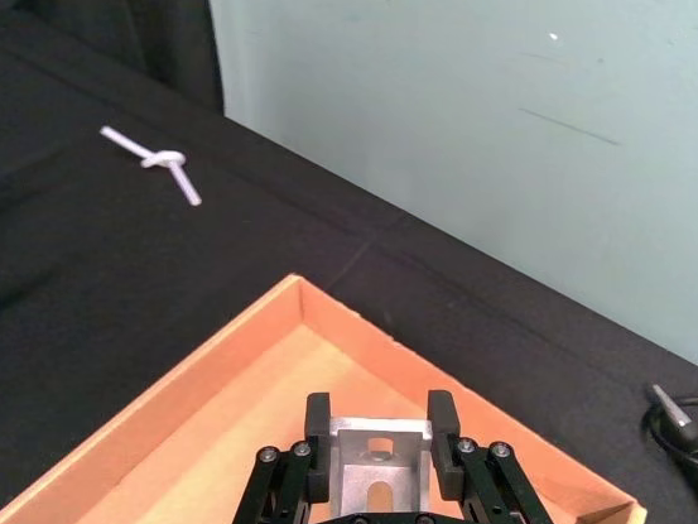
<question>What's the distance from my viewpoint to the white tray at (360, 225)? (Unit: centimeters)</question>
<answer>I can't answer that: there isn't a white tray in the photo.</answer>
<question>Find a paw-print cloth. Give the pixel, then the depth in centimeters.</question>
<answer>I'd need a view that shows the paw-print cloth, and this one doesn't.</answer>
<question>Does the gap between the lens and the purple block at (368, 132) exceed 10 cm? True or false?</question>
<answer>This image doesn't seem to have a purple block in it.</answer>
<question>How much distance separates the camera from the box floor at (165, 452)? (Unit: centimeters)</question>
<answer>approximately 25 cm</answer>
